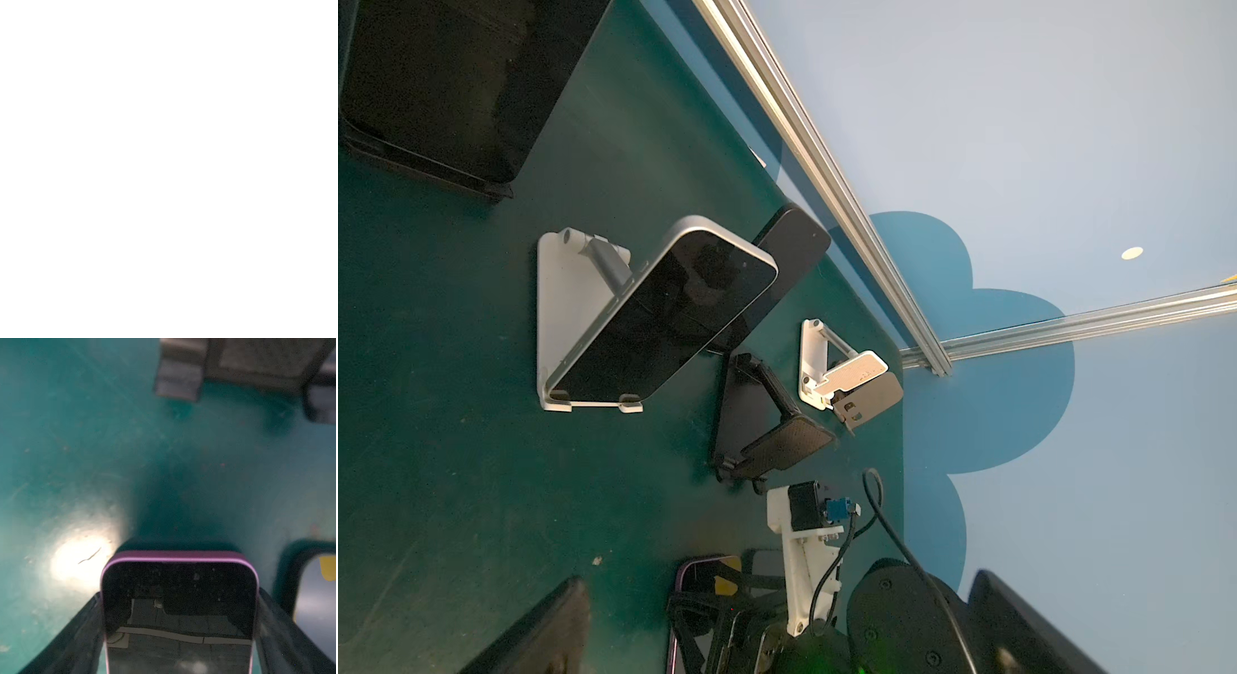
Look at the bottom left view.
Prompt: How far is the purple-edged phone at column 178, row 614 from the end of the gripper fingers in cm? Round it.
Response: 1 cm

